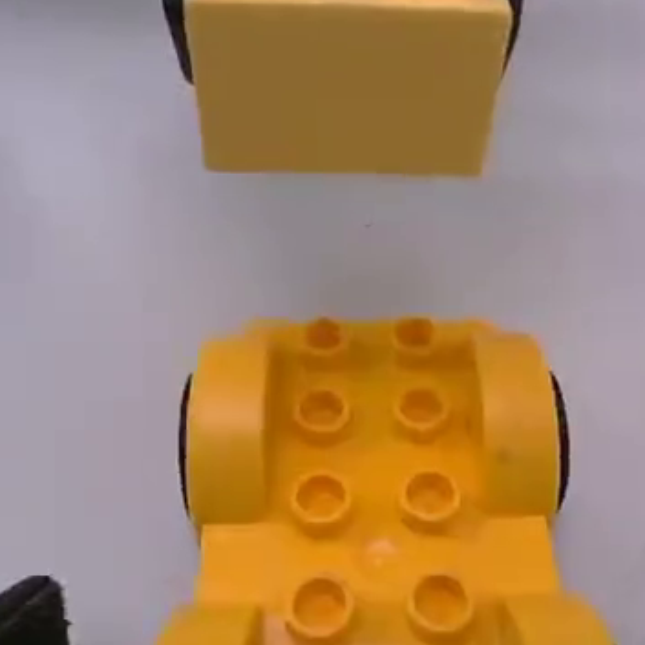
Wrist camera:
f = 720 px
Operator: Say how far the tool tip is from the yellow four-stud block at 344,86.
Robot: 6.6 cm in a straight line.
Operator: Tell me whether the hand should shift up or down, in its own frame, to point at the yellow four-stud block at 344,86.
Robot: Go up.
